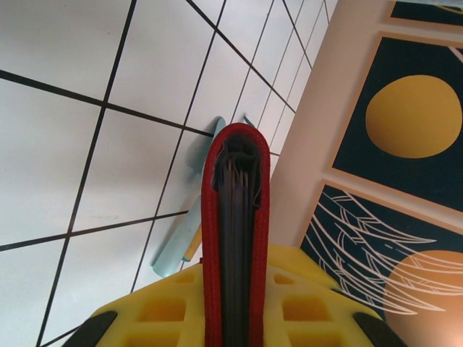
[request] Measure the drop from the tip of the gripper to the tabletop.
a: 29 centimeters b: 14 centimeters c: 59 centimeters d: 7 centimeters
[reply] b
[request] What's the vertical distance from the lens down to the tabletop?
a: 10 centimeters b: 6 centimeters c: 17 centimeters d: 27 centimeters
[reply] c
